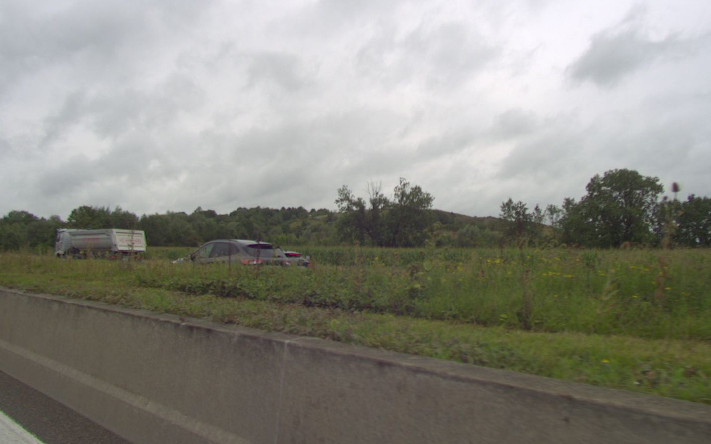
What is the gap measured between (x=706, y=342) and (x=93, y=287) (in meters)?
7.18

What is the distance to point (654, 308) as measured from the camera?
3.24 m

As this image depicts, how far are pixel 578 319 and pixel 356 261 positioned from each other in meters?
2.86

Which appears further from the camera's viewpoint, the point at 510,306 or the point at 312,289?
the point at 312,289

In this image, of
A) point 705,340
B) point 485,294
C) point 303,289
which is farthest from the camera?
point 303,289

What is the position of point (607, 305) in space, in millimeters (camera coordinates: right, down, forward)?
(1764, 578, 3476)

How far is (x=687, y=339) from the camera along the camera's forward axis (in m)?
2.93

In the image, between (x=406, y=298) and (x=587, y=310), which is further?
(x=406, y=298)

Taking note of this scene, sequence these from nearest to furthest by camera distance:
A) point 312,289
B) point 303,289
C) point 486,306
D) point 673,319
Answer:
point 673,319 → point 486,306 → point 312,289 → point 303,289

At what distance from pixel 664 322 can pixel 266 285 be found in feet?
13.3

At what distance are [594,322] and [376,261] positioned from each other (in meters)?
2.80

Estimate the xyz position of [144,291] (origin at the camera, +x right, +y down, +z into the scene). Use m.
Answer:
(-2.81, 0.90, 6.50)

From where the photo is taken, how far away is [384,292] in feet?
15.4

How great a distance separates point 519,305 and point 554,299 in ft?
0.86

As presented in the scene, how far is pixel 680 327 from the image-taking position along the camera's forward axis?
316 cm

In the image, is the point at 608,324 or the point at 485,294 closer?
the point at 608,324

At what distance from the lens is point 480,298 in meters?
4.03

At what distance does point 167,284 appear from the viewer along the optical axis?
688 cm

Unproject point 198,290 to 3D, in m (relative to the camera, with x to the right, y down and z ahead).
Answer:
(-2.02, 0.86, 6.32)

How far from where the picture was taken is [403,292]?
182 inches

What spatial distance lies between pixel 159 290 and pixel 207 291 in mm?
739

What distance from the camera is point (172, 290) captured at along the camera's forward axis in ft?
22.0

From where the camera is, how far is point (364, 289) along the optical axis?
477 cm
